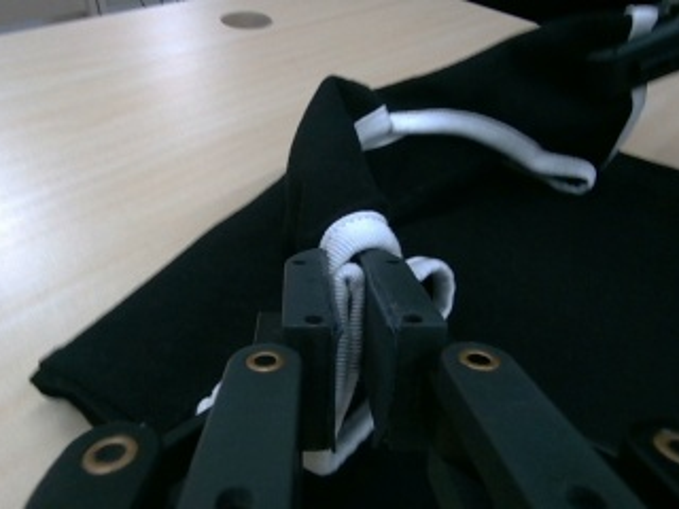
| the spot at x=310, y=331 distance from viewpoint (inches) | 3.0 |
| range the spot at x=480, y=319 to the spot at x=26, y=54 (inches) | 15.2 |
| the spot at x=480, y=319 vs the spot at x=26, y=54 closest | spot at x=480, y=319 |
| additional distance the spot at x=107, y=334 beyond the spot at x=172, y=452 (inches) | 4.5 |
